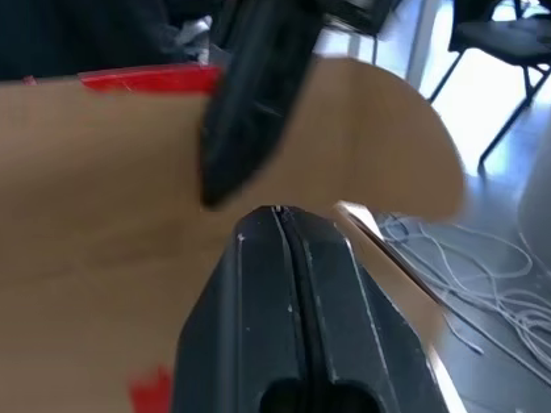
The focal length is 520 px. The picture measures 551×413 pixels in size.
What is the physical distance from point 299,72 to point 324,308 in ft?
0.37

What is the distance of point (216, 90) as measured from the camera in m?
0.17

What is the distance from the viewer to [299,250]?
0.07m

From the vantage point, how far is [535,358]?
1.24 metres

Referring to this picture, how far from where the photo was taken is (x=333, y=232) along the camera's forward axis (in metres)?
0.08

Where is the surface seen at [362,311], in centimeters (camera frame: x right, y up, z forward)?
(1.1, -1.3, 6.6)

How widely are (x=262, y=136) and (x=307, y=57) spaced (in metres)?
0.03

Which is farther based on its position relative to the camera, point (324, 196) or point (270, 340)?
point (324, 196)

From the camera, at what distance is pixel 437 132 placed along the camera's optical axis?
18.6cm

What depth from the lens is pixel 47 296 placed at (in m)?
0.20

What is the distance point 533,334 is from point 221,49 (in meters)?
1.35

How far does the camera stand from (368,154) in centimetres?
20.5

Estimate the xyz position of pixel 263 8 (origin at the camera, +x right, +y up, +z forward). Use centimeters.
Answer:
(-0.4, 5.9, 15.0)

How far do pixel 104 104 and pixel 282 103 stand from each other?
61mm

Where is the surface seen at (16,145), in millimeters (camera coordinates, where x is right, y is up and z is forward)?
(-91, 22, 174)

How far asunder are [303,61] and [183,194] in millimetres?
69

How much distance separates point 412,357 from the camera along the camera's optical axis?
6.3cm

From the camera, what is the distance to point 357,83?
0.631 feet

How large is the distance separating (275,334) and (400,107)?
0.481 feet

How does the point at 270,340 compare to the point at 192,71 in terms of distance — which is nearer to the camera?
the point at 270,340
